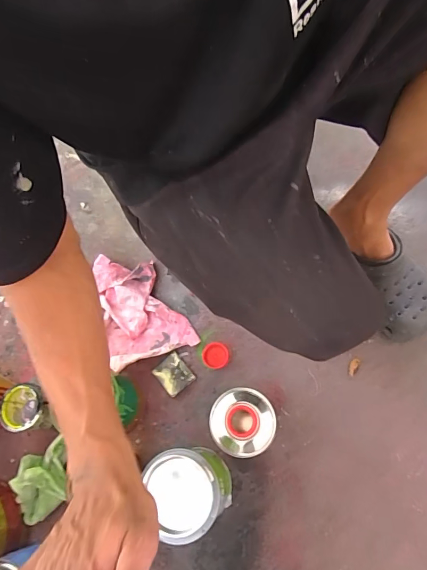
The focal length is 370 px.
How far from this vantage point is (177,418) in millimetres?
643

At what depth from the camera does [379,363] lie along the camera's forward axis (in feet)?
2.073

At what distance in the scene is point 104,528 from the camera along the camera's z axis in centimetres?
29.1

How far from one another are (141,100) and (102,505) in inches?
12.66

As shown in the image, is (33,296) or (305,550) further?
(305,550)

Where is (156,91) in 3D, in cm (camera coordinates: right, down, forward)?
(-4.1, -13.9, 27.0)

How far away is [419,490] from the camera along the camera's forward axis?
21.81 inches

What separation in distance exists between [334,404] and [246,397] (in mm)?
155

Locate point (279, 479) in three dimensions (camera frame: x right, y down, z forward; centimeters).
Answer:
(10.5, 31.0, 59.6)

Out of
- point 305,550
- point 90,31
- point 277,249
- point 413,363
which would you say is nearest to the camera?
point 90,31

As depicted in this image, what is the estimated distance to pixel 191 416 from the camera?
64.5 cm

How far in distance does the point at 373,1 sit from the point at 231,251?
0.272m

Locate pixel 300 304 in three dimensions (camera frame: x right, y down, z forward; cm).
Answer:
(9.6, 2.1, 41.2)

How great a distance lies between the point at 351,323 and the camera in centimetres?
41.8

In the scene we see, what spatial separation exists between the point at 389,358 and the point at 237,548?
38.5cm

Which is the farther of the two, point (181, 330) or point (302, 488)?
point (181, 330)

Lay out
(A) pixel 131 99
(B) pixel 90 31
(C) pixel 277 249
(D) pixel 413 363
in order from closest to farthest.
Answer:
(B) pixel 90 31 < (A) pixel 131 99 < (C) pixel 277 249 < (D) pixel 413 363

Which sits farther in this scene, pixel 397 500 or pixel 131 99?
pixel 397 500

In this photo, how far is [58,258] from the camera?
354 mm

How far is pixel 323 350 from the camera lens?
0.418 metres

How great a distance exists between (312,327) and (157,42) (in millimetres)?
304

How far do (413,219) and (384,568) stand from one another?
57.7 cm

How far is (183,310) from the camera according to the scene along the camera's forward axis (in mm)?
725
